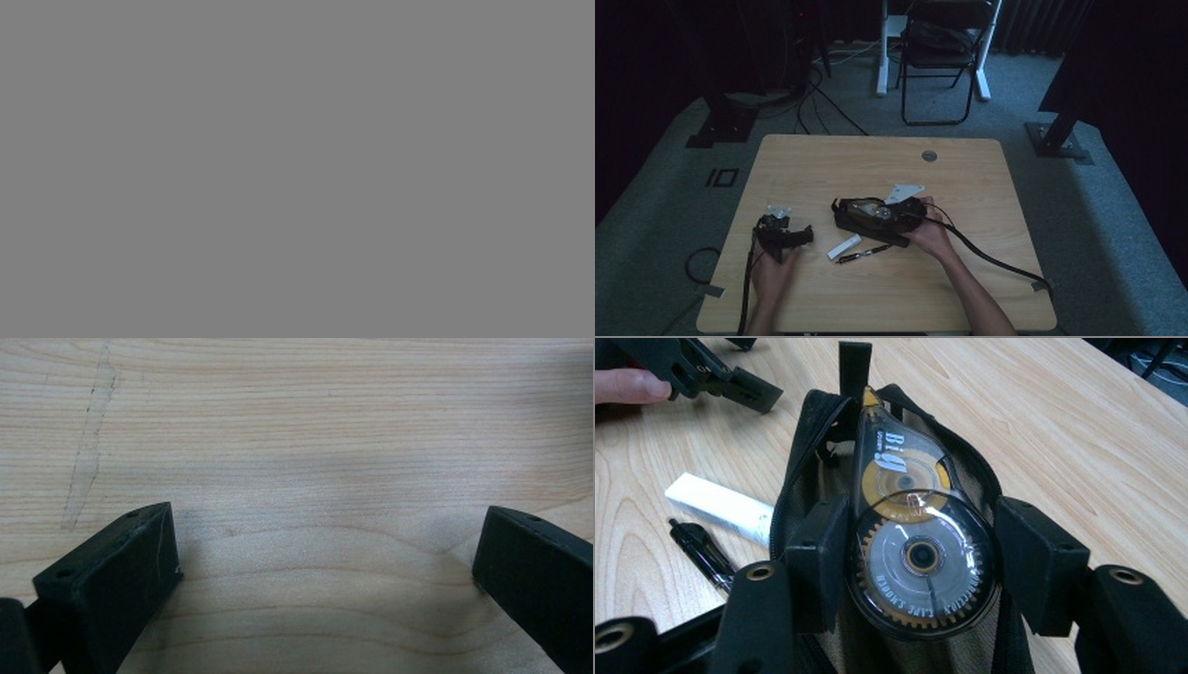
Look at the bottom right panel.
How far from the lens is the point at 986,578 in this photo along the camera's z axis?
86mm

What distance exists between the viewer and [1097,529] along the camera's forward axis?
0.214m

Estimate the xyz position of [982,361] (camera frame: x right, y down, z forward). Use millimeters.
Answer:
(96, -151, 317)

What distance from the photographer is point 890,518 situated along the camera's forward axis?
3.55 inches

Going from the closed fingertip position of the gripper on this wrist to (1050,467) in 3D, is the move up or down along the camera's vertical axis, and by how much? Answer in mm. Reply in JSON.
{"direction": "up", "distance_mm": 37}

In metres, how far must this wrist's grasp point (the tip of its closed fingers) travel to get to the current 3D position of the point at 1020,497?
0.143

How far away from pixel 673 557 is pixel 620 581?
0.090 feet

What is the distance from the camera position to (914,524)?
0.089 meters

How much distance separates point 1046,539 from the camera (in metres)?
0.072

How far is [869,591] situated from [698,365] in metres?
0.189

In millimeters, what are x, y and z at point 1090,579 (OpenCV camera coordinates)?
(45, 17, 68)

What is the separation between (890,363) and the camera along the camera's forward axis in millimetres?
301

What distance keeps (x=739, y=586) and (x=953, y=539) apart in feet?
0.183

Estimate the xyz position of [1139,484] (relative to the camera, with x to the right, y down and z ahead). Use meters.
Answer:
(0.199, -0.017, 0.241)

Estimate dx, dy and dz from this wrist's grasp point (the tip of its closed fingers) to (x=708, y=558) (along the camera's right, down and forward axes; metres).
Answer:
(-0.112, 0.023, 0.058)

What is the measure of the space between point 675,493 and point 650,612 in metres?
0.067

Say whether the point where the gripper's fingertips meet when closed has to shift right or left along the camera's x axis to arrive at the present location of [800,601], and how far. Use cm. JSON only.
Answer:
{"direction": "left", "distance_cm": 3.0}

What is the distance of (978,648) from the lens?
0.156 metres

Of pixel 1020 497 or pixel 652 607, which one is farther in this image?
pixel 1020 497

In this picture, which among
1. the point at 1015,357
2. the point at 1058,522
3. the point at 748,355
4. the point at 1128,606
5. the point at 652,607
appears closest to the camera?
the point at 1128,606

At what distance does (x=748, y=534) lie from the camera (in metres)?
0.174

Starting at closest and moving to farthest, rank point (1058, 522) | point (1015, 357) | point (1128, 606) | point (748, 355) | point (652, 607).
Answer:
1. point (1128, 606)
2. point (652, 607)
3. point (1058, 522)
4. point (748, 355)
5. point (1015, 357)

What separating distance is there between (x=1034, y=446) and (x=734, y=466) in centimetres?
23.7

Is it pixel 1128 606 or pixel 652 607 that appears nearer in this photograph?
pixel 1128 606

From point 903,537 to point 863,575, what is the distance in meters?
0.016

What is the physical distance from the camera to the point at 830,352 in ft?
0.998

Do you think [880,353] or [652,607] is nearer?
[652,607]
